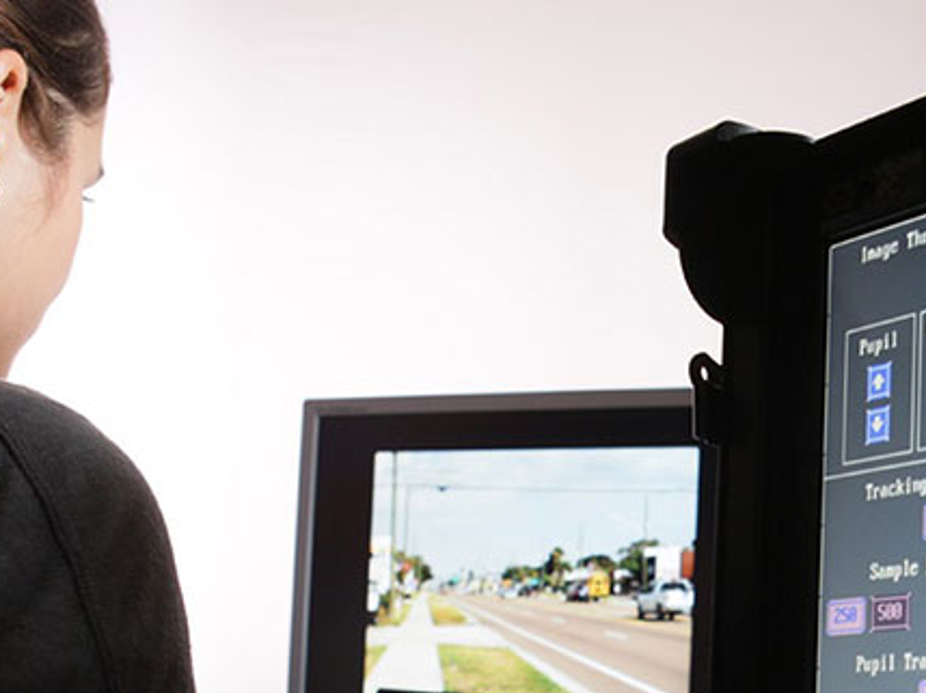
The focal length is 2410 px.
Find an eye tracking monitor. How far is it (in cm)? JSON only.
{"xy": [504, 564], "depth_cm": 239.1}
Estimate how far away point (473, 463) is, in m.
2.39
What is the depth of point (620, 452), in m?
2.35
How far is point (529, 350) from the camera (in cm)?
307.8
